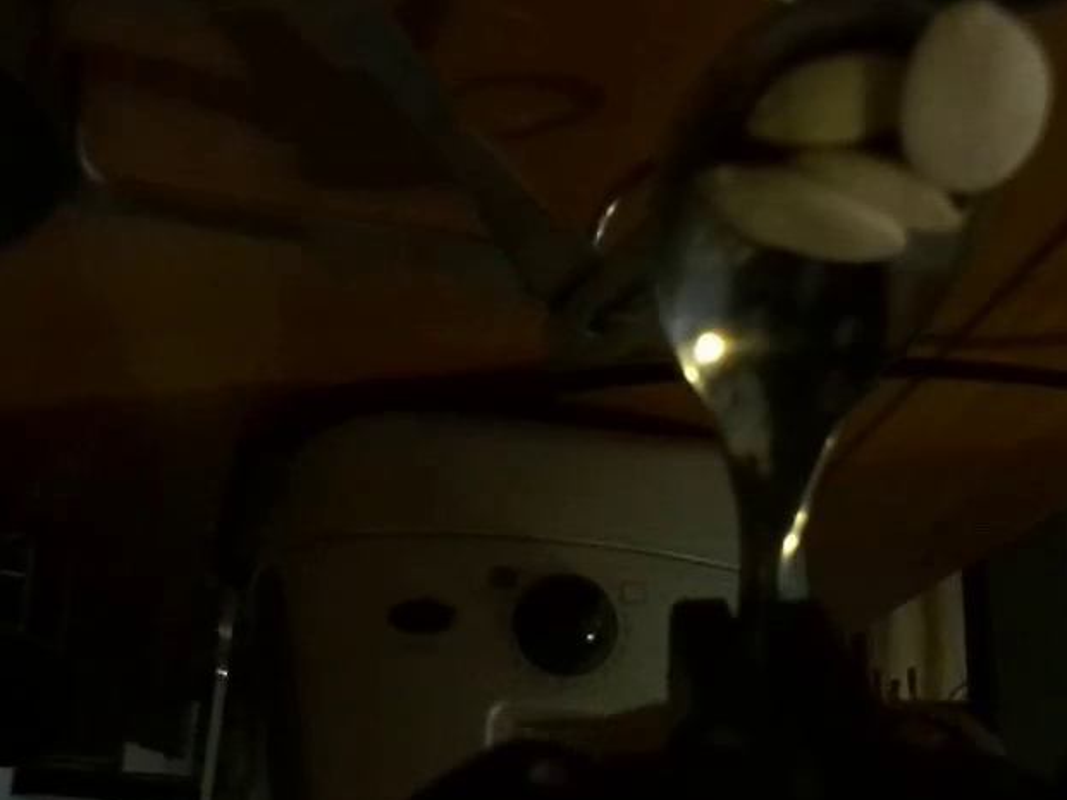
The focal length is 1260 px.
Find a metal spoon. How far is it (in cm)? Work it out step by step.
Pixel: (777, 320)
Edge pixels: (664, 332), (949, 286)
Size in the image = sqrt((949 - 664)^2 + (332 - 286)^2) = 289 px
Actual size ≈ 3.2 cm
Depth = focal length * actual size / size in the image = 1260 * 3.2 / 289 = 14.0 cm
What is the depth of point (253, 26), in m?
0.200
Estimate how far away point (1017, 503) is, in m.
0.376
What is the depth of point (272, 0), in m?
0.147
